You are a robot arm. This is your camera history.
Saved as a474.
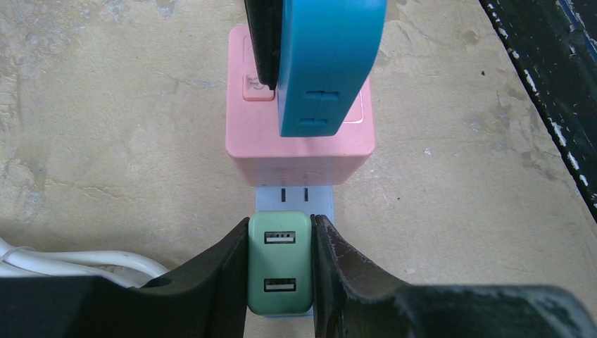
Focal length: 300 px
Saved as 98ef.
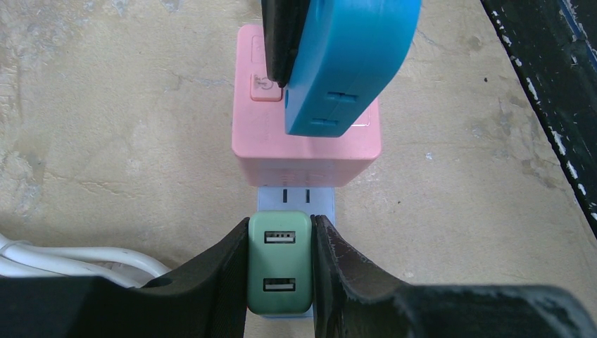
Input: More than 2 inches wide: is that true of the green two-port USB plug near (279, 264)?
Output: No
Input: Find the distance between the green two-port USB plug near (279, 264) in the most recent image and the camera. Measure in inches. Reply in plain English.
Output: Approximately 4.6 inches.
